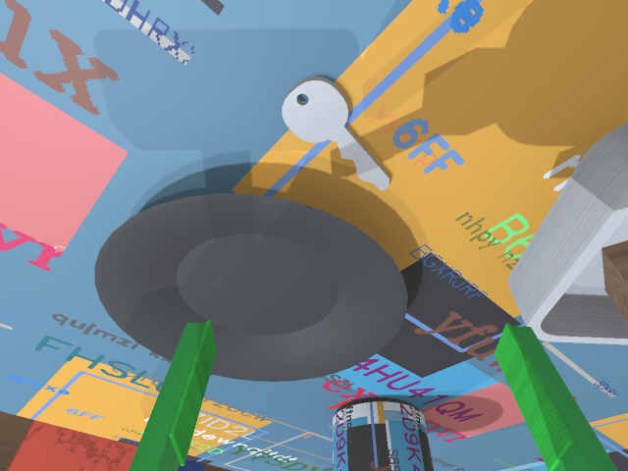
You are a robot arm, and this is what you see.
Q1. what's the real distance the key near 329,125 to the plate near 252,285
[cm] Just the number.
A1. 9.6

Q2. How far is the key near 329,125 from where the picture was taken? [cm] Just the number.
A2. 13.3

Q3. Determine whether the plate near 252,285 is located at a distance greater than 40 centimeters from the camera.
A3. Nope.

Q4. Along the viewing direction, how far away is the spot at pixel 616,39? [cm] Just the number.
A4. 11.5

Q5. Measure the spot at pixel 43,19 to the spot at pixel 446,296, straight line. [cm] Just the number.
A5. 20.2

